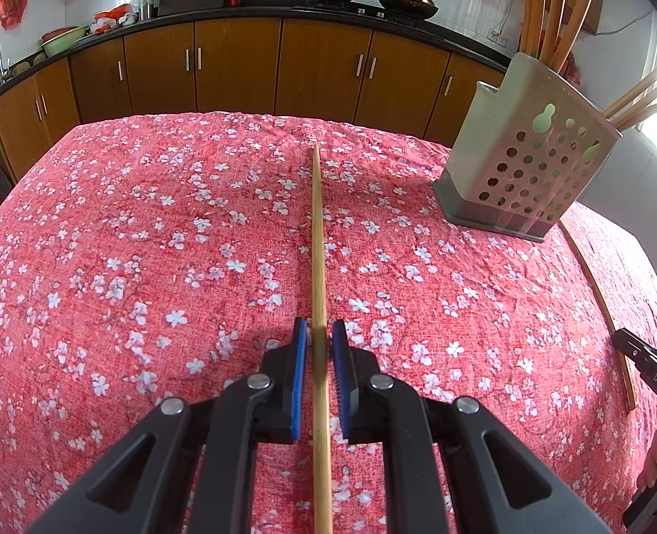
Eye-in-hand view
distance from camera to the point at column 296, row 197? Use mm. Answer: 190 mm
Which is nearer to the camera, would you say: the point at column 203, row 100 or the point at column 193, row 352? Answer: the point at column 193, row 352
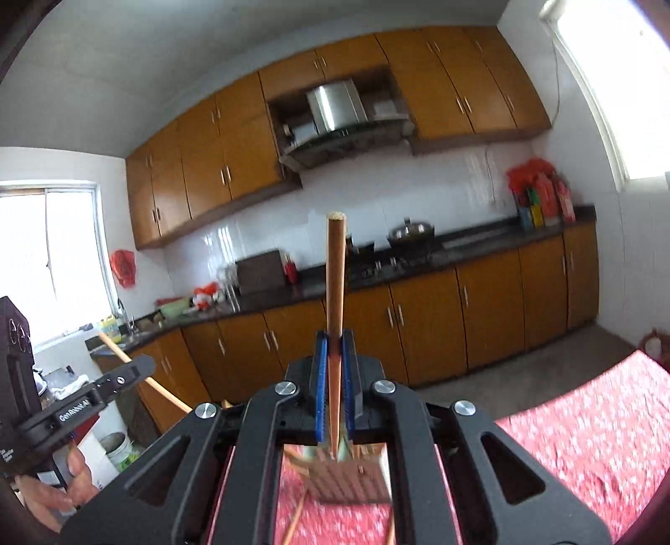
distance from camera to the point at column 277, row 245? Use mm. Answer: 2029 mm
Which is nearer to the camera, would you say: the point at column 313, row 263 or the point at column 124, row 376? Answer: the point at column 124, row 376
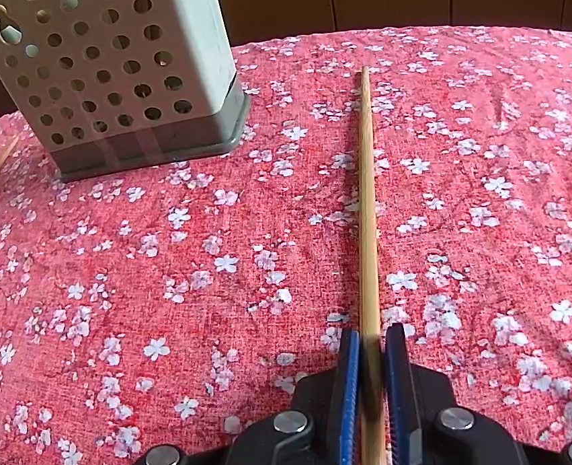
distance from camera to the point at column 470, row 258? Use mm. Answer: 139 mm
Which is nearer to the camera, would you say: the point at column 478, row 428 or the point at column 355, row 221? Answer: the point at column 478, row 428
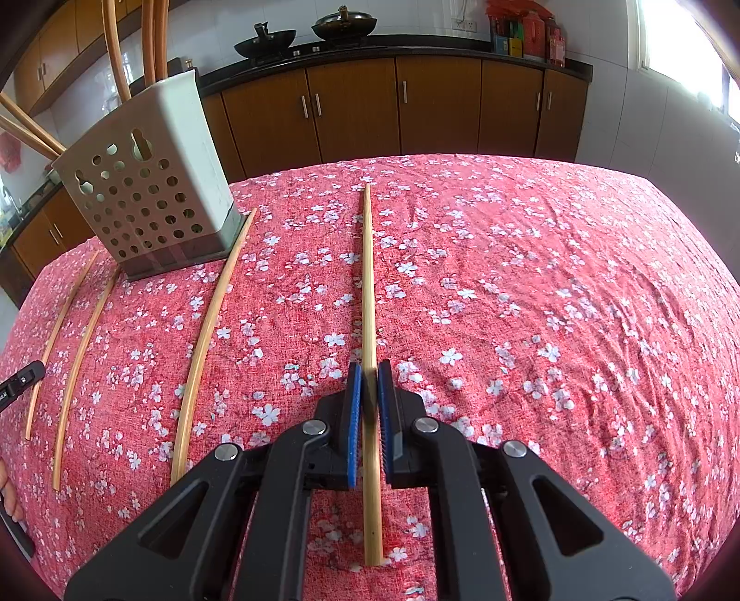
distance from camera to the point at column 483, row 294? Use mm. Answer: 157 mm
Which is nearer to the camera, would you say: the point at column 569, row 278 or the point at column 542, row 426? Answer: the point at column 542, row 426
